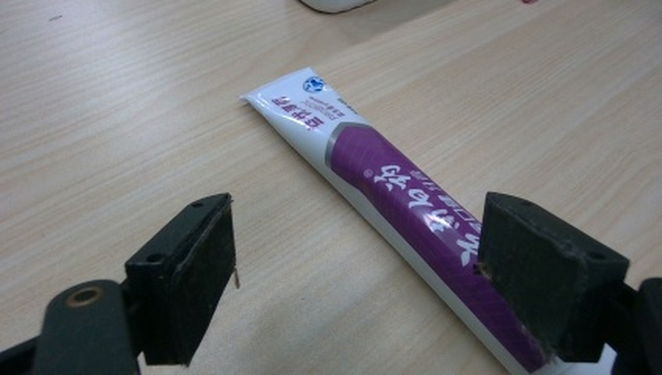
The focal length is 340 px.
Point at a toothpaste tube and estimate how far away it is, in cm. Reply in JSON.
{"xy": [428, 227], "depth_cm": 11.9}
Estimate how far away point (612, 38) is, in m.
0.24
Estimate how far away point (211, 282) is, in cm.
8.2
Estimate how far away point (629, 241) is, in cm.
14.6
